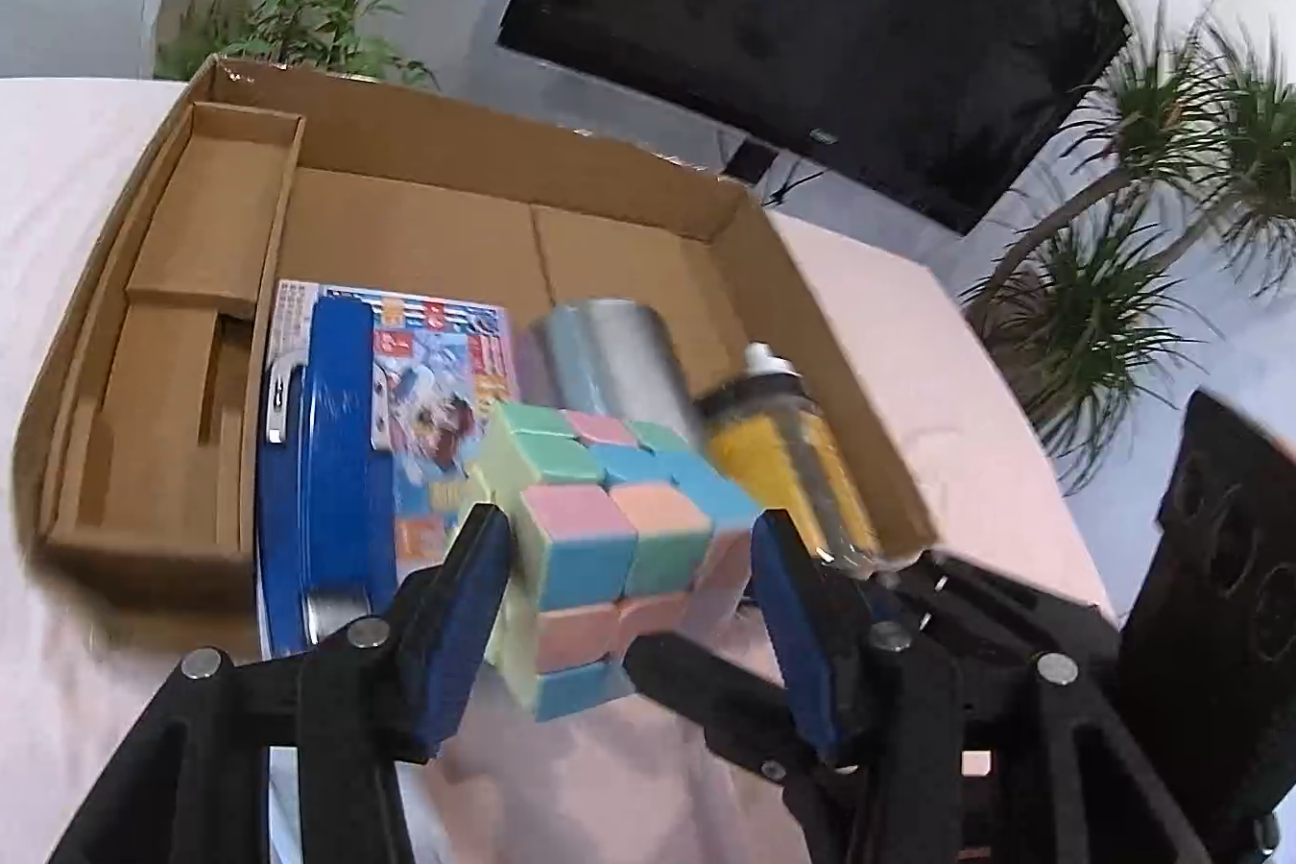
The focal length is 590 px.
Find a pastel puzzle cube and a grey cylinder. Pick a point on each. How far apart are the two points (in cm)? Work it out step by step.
Pastel puzzle cube: pixel (666, 519), depth: about 12.9 cm
Grey cylinder: pixel (603, 354), depth: about 27.6 cm
Offset across the image: about 4.2 cm
Depth offset = 27.6 - 12.9 = 14.7 cm
Straight-line distance = sqrt(offset across the image^2 + depth offset^2) = sqrt(4.2^2 + 14.7^2) = 15.3 cm
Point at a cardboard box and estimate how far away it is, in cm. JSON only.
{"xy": [277, 173], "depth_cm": 28.0}
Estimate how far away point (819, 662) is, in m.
0.076
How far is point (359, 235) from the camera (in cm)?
34.3
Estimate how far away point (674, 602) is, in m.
0.135
